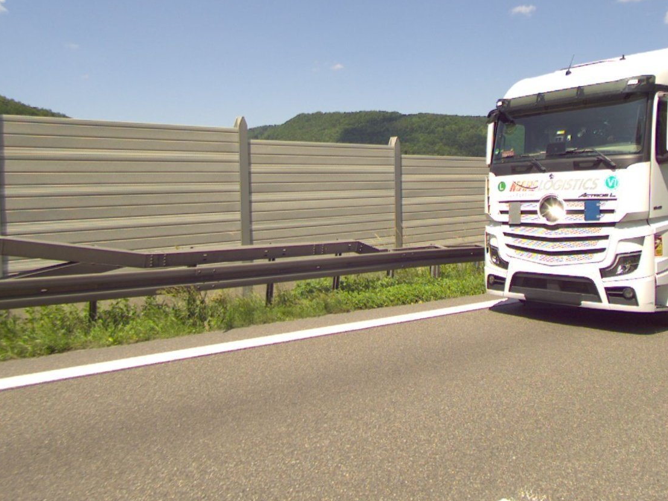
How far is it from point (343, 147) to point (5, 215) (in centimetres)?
632

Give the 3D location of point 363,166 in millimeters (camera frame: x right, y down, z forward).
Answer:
(599, -1693, 12407)

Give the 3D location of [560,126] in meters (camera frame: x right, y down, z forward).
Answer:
(3.68, -1.95, 9.70)

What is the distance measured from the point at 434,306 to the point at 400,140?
4.87 meters

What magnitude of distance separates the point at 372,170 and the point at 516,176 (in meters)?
4.30

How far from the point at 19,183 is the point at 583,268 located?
25.4ft

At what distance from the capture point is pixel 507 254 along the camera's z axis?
8.92 metres

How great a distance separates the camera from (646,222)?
7.59 meters

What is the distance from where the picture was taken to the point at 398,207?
13.2 metres

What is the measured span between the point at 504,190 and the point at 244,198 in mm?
4406

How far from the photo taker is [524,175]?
28.5 ft

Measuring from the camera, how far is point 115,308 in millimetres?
7668

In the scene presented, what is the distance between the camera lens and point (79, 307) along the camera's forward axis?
7453mm

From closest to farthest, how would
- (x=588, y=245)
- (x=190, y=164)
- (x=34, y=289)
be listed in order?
(x=34, y=289)
(x=588, y=245)
(x=190, y=164)

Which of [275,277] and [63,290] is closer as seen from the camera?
[63,290]

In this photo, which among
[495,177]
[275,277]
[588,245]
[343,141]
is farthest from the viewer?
[343,141]

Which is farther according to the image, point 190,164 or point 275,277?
point 190,164

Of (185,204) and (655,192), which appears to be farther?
(185,204)

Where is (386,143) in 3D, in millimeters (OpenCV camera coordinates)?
(1119, -2224, 12806)

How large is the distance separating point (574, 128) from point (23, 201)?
28.6 ft

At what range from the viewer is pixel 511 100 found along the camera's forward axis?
29.7ft

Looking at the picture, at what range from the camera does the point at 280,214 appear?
11.1m

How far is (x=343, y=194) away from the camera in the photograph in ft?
39.6
